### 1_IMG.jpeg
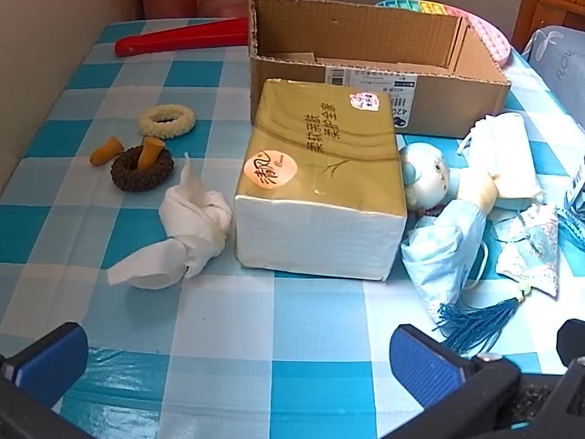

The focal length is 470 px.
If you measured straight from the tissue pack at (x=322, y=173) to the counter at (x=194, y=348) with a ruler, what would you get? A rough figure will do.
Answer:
roughly 12cm
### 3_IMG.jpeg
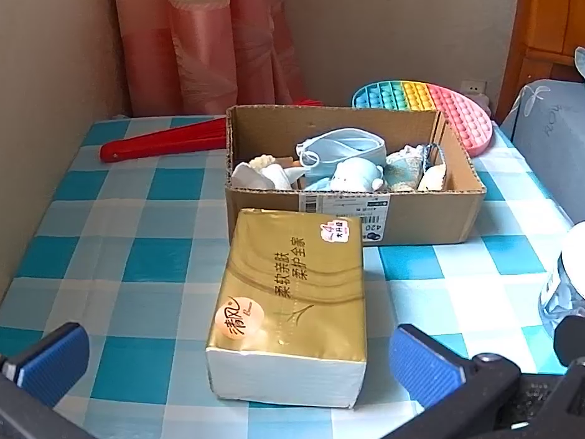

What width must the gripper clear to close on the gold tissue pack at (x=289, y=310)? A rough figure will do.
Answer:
roughly 9cm
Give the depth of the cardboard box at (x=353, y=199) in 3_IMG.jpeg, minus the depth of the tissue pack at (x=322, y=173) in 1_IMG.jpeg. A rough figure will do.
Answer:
11cm
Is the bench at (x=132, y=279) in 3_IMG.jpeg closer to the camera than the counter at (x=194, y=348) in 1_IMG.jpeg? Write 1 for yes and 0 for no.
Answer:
0
